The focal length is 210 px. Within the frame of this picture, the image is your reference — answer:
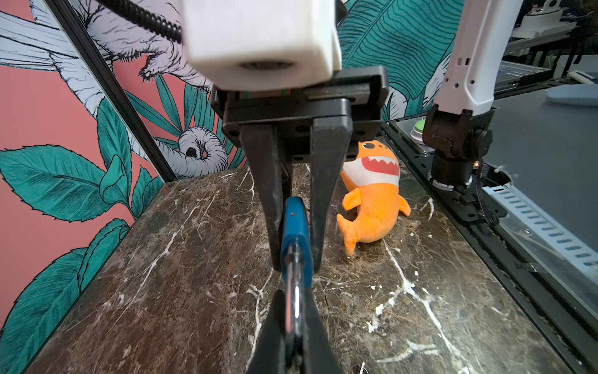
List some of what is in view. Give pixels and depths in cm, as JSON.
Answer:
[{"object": "blue padlock", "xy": [295, 226], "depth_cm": 10.1}]

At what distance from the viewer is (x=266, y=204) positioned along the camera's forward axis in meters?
0.112

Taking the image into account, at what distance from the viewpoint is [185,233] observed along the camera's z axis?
48.5 centimetres

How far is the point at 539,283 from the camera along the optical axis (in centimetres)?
26.5

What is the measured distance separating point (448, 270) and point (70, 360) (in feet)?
1.908

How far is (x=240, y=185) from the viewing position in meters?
0.590

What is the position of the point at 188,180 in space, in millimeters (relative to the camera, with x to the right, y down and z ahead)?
(-336, 1, 679)

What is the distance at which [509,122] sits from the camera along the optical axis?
52.3 centimetres

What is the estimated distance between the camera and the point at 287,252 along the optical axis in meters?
0.095

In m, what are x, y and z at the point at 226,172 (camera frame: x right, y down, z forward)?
(-0.208, -0.024, 0.665)

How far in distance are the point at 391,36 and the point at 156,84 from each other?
2.191ft

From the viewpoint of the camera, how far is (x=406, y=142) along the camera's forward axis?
568 millimetres

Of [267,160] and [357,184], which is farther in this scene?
[357,184]

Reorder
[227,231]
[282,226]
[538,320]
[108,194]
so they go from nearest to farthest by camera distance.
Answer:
[282,226] < [538,320] < [227,231] < [108,194]

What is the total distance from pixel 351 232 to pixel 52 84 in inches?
27.73

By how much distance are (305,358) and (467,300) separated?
0.319m

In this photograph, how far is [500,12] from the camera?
255 millimetres

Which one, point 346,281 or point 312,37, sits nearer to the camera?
point 312,37
